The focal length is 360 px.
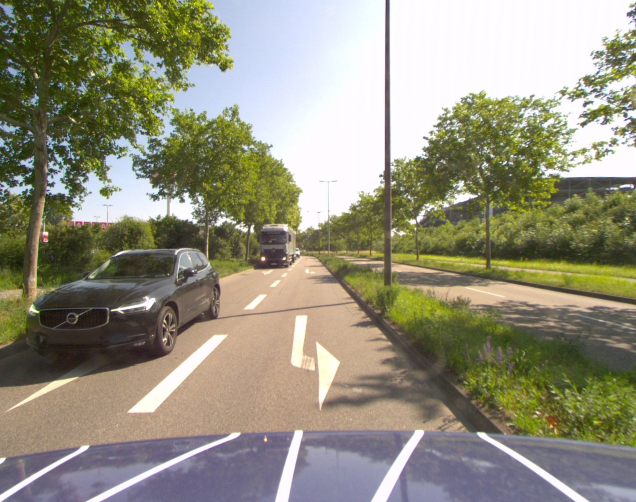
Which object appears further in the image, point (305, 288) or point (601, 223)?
point (601, 223)

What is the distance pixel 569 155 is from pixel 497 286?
977 cm

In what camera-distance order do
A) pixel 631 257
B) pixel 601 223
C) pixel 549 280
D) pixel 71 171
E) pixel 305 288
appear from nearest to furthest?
pixel 71 171, pixel 305 288, pixel 549 280, pixel 631 257, pixel 601 223

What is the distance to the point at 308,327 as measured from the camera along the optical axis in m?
7.62

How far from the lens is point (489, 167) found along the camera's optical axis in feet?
77.6

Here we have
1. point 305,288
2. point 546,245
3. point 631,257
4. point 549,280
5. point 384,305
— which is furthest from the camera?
point 546,245

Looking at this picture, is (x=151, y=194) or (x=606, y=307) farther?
(x=151, y=194)

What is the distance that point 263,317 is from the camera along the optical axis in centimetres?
890

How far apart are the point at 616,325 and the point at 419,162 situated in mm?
16446

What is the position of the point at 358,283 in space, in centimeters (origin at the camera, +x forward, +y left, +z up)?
(1390, -150, -126)

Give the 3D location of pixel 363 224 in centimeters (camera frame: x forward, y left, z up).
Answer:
(6697, -808, 495)

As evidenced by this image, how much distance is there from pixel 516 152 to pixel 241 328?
2075 cm

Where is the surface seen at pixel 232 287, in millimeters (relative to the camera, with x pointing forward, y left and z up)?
(16434, 4064, -1696)

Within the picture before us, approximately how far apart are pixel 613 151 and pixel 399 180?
2565 centimetres

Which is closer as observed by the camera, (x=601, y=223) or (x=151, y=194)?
(x=151, y=194)

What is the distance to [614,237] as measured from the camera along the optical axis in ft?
89.3

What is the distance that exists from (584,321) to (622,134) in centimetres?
750

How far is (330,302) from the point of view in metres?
11.1

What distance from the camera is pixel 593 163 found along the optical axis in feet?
44.7

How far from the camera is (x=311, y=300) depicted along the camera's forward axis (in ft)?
38.1

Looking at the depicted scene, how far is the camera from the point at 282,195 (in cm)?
3700

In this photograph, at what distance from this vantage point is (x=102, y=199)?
36.5ft

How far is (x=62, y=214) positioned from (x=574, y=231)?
128 feet
